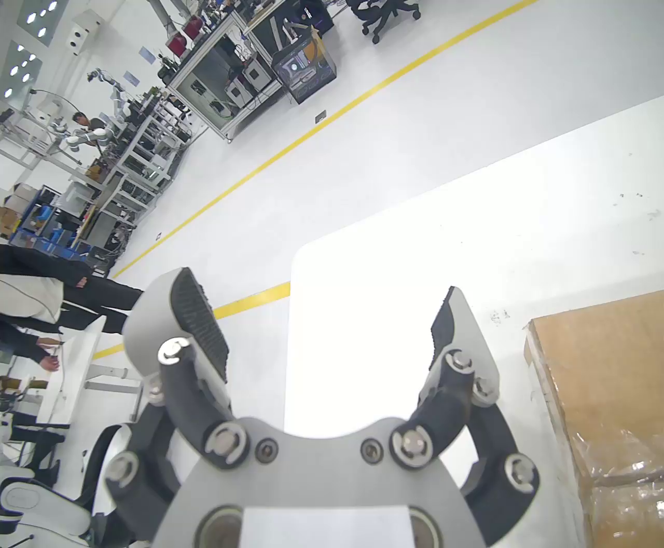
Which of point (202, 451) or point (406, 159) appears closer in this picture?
point (202, 451)

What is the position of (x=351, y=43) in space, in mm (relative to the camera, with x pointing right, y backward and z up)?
(296, -2383, 2349)

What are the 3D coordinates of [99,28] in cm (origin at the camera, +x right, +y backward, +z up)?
(-402.8, -385.4, 447.0)

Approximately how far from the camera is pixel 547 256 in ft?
1.14

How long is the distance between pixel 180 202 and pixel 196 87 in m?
1.42

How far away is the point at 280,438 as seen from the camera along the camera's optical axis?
6.1cm

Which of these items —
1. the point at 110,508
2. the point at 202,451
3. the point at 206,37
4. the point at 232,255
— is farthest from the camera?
the point at 206,37

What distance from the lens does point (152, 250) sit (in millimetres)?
3318

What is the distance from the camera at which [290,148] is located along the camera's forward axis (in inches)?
85.96

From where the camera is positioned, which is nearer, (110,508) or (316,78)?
(110,508)

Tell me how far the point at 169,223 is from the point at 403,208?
11.973ft

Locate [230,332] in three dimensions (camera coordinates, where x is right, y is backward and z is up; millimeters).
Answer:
(-624, -1669, -382)

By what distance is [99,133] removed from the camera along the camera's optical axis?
3678mm

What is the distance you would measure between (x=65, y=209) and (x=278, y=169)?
4664mm

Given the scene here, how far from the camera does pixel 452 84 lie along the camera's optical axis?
4.614 feet

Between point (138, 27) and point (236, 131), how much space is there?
341.8 cm

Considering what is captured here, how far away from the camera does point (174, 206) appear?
3.53 meters

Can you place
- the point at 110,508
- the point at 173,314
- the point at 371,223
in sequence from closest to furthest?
the point at 173,314, the point at 371,223, the point at 110,508

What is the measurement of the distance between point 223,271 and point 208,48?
246.6 centimetres

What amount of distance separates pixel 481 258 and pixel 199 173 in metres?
3.90

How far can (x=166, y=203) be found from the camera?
151.54 inches

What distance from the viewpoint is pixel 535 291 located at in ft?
1.12

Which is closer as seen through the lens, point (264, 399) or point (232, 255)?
point (264, 399)
